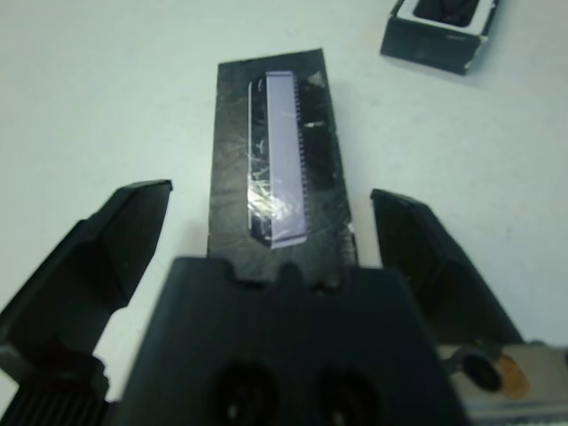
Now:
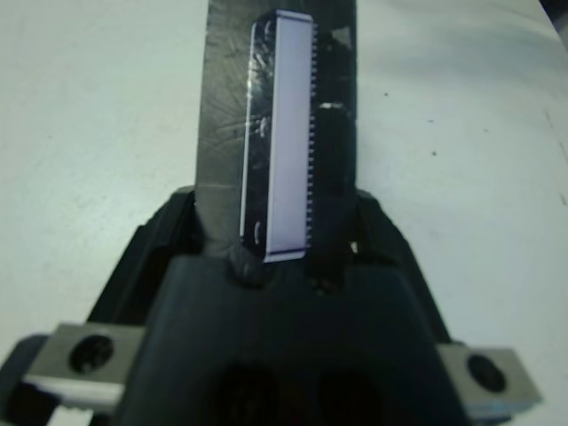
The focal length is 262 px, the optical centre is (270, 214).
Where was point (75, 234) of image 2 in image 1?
hidden
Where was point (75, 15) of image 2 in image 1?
out of view
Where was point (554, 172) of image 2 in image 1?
out of view
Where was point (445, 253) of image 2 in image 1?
out of view
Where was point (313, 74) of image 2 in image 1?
moved
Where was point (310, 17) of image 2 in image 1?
moved
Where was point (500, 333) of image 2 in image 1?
out of view
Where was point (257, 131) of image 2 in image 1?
moved
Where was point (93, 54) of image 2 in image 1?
out of view
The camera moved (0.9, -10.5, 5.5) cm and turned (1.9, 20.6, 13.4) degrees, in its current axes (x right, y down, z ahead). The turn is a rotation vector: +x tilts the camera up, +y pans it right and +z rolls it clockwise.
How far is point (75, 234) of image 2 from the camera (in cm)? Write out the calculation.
In image 1: hidden, so can't triangulate
Estimated depth: about 13.5 cm
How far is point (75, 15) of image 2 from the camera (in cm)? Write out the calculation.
In image 1: out of view, so can't triangulate
Estimated depth: about 18.9 cm
